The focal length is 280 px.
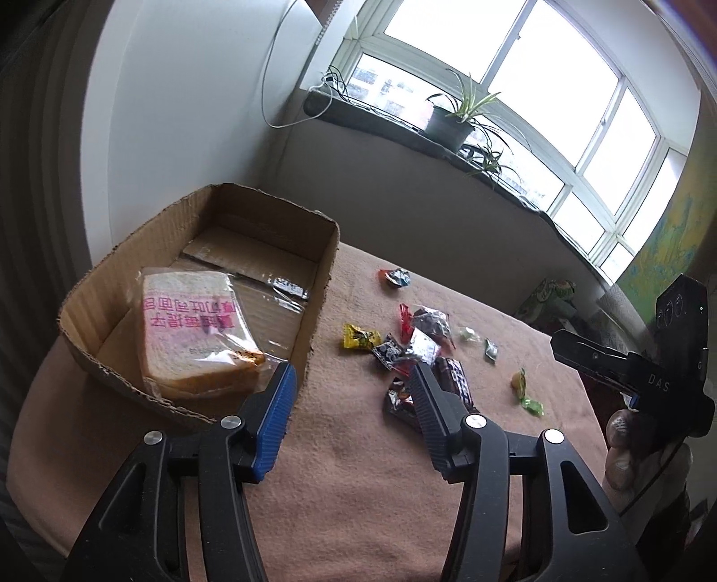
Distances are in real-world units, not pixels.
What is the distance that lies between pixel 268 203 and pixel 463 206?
670 mm

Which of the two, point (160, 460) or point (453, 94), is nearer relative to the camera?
point (160, 460)

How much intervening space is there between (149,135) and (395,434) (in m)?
0.38

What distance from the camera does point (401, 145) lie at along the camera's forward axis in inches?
26.59

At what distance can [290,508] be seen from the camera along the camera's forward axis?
5.46 inches

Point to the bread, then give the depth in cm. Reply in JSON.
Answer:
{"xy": [197, 331], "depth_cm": 16.5}

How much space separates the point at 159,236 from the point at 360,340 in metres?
0.23

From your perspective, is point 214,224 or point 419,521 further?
point 214,224

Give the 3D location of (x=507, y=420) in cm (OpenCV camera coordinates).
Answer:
(19.4, 15.4, 28.4)

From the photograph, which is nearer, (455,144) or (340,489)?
(340,489)

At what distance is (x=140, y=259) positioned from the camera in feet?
0.61

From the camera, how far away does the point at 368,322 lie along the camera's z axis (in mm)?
311

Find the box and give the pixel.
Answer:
[321, 287]

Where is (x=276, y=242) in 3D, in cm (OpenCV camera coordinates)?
(-9.7, -7.0, 33.3)

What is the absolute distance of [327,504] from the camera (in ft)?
0.49

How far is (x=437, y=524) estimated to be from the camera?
16.0 centimetres

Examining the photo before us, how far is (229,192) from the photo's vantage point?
295mm

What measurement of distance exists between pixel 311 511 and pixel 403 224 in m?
0.81

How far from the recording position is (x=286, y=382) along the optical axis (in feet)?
0.34
